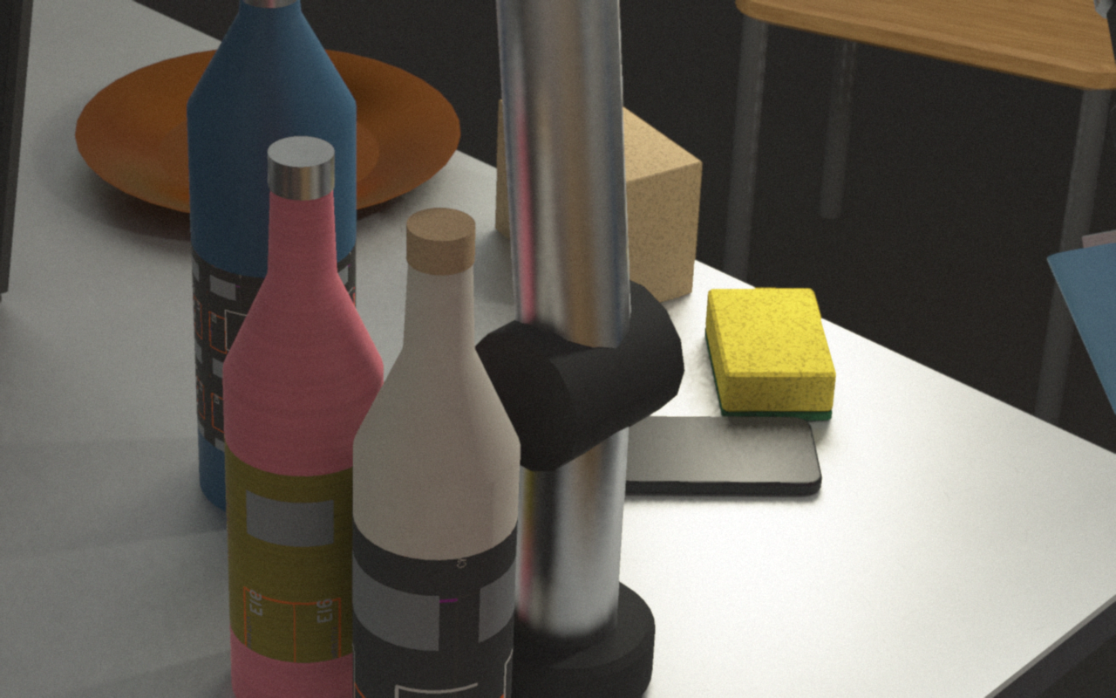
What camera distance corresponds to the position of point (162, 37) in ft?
6.709

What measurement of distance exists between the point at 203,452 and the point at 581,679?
28.4cm

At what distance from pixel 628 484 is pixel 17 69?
1.457ft

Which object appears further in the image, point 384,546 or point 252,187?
point 252,187

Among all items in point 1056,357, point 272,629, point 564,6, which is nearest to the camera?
point 564,6

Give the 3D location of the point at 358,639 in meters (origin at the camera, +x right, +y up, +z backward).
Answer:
(-0.093, -0.135, -1.289)

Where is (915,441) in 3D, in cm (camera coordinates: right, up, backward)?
(20.9, -5.4, -161.4)

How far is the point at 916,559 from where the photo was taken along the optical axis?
1513 mm

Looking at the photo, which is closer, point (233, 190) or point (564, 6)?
point (564, 6)

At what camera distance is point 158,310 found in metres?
1.708

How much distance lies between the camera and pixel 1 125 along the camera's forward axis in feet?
5.450

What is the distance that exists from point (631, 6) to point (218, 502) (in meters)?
2.618

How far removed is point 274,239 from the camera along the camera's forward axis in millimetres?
1259

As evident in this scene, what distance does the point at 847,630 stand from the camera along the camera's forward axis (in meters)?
1.456

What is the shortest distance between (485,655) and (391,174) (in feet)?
2.082

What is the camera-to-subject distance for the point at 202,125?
141.1 cm

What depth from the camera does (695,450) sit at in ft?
5.190

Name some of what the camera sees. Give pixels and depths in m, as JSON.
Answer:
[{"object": "phone", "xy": [722, 455], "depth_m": 1.578}, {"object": "sponge", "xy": [769, 353], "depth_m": 1.629}]
